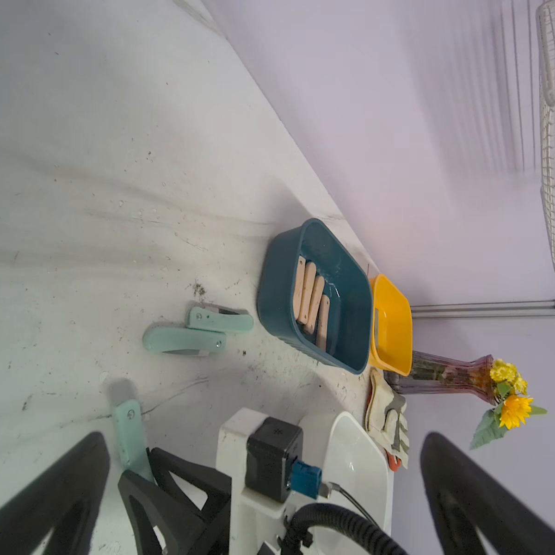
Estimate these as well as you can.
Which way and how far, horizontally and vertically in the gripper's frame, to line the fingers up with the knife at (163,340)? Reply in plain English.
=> Go 4.0 inches to the left and 3.9 inches down.
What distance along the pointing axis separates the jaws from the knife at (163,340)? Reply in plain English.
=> Estimated 6.9 inches.
